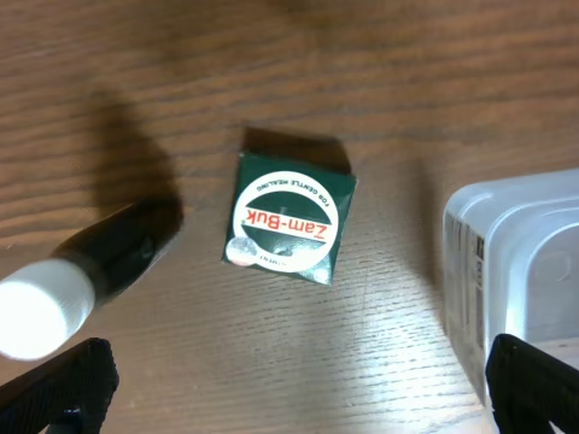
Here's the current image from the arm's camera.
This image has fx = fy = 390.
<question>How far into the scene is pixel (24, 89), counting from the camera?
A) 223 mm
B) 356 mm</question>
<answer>A</answer>
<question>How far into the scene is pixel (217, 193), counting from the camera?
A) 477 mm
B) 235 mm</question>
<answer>B</answer>
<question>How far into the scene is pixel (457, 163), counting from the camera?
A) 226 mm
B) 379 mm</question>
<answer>A</answer>
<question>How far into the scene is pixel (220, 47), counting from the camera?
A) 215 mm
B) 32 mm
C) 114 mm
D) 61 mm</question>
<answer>A</answer>
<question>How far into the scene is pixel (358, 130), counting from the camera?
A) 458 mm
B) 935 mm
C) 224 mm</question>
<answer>C</answer>
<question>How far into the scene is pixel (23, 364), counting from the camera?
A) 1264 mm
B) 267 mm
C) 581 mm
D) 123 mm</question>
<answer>B</answer>
